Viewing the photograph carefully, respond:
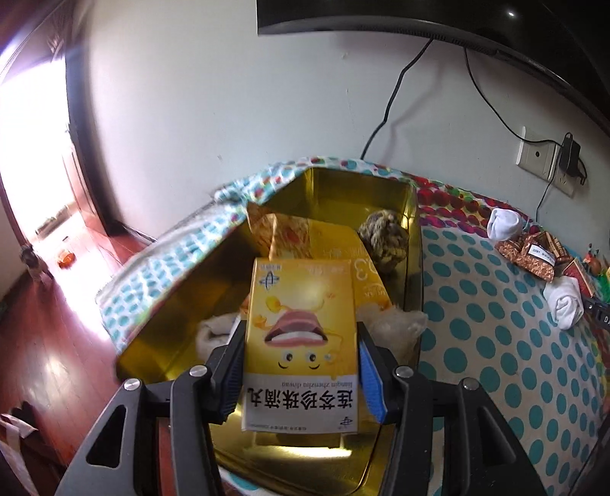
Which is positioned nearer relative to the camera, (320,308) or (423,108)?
(320,308)

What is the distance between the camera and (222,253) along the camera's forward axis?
0.186 metres

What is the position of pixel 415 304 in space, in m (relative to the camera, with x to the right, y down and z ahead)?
(0.079, 0.028, 0.146)

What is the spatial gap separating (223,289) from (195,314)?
1.46 inches

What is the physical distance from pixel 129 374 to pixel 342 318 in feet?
0.434

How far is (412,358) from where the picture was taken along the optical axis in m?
0.109

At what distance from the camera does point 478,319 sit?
7.08 inches

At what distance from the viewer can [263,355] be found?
0.319ft

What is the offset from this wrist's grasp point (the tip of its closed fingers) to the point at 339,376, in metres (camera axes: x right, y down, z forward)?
(0.016, 0.013, -0.041)

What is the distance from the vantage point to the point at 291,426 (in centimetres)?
7.9

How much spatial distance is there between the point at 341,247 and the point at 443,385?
135mm

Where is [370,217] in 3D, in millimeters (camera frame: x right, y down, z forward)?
(64, -42, 210)

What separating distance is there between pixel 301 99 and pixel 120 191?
1.385 m

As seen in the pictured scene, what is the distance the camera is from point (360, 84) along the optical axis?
1.145 ft

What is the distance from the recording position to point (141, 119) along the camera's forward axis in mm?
668

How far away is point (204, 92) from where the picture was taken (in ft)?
1.631

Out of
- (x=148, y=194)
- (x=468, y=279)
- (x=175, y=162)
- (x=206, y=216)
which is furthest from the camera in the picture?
(x=148, y=194)

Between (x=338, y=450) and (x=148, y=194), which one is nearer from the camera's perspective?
(x=338, y=450)

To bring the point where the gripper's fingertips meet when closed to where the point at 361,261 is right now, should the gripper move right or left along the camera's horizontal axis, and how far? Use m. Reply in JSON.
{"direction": "right", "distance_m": 0.046}

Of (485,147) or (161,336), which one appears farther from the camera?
(485,147)

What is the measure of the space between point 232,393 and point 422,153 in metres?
0.483

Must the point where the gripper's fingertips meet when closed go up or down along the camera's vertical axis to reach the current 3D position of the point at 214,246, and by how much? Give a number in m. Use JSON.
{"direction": "up", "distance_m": 0.048}

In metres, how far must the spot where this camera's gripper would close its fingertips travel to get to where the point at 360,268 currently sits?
0.068

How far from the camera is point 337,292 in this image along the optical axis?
11.2 centimetres

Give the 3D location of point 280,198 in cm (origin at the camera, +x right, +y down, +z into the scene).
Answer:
(-2.4, -7.6, 26.9)

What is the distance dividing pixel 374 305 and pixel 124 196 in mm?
1612

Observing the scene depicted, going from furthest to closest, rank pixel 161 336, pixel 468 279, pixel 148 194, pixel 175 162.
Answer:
1. pixel 148 194
2. pixel 175 162
3. pixel 468 279
4. pixel 161 336
